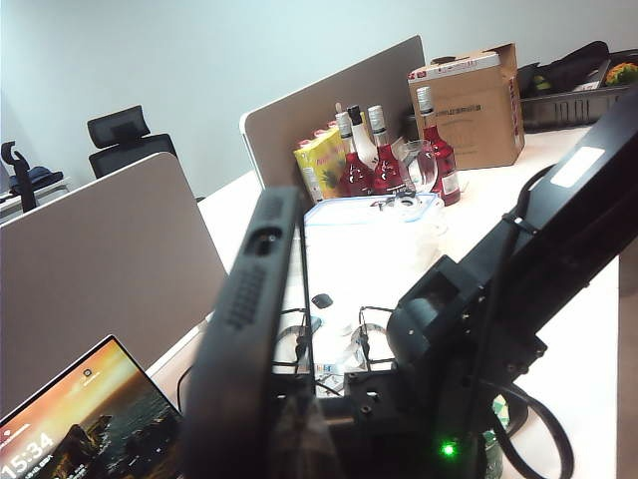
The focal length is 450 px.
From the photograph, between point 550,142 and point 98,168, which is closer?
point 550,142

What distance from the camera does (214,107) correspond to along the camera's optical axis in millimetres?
2970

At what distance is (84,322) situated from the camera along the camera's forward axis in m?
0.698

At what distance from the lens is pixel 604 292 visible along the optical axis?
67.3cm

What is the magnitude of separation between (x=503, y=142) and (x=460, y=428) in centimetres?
111.7

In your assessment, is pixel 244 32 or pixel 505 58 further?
pixel 244 32

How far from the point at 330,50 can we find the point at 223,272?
1.804 metres

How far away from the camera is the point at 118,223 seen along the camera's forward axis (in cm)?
74.5

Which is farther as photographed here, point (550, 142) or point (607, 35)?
point (607, 35)

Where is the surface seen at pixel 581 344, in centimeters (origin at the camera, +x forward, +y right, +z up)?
(59.8, 33.4, -13.7)

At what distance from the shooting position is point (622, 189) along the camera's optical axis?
20.6cm

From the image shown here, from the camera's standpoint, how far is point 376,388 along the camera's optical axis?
26.5cm

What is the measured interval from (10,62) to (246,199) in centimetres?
339.8

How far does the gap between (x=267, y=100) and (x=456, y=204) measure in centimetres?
191.7

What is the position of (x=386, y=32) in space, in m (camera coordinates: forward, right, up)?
(2.193, 0.283, 1.005)

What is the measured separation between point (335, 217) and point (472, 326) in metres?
0.726

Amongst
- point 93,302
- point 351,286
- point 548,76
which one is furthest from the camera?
point 548,76

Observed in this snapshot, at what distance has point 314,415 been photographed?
24.9 centimetres

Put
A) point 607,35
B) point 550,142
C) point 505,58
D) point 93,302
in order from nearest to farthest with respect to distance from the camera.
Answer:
point 93,302 < point 505,58 < point 550,142 < point 607,35

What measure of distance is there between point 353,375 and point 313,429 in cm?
4.7

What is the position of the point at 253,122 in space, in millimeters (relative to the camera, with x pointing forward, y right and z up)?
(1019, -166, 267)

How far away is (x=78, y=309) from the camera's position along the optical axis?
68.9 cm

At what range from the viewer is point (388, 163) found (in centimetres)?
103.4
